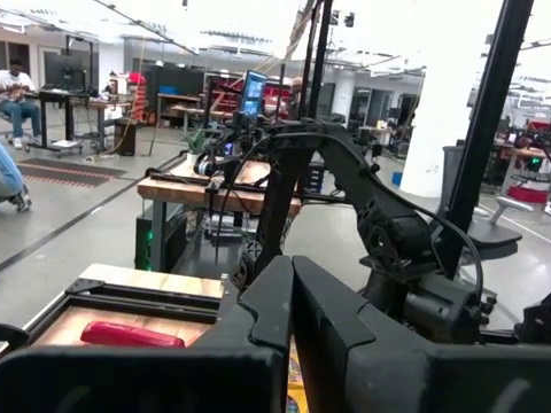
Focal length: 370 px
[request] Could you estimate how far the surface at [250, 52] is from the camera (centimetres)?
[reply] 525.8cm
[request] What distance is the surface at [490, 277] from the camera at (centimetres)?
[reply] 333.7cm
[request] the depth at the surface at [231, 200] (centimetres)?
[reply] 178.6cm
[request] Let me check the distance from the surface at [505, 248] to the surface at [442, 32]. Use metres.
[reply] 3.345m
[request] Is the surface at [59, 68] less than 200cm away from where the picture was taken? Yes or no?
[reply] No
